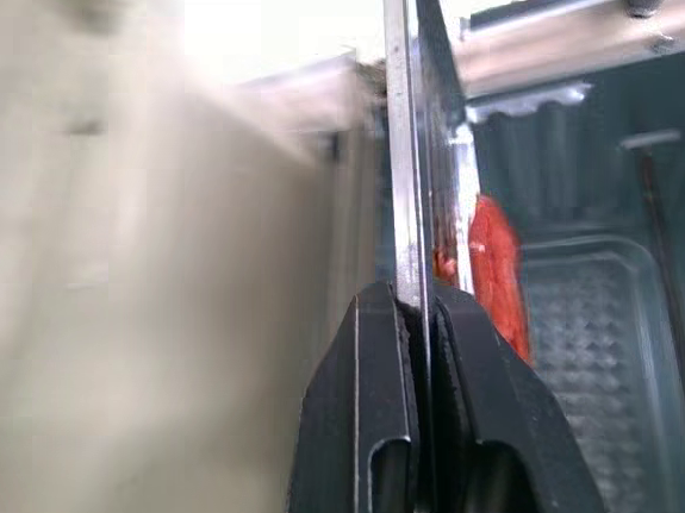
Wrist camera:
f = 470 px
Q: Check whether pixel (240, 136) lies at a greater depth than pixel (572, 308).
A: no
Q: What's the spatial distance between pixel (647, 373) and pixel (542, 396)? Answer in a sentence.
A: They're about 0.276m apart.
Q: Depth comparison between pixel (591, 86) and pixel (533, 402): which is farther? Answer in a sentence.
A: Pixel (591, 86) sits farther back.
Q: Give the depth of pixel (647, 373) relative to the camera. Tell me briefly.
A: 0.284m or so.
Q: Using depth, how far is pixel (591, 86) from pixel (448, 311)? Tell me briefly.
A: 0.193m
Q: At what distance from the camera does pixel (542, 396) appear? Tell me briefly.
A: Roughly 0.063m from the viewpoint.
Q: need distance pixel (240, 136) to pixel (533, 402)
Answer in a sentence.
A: It's about 0.182m.
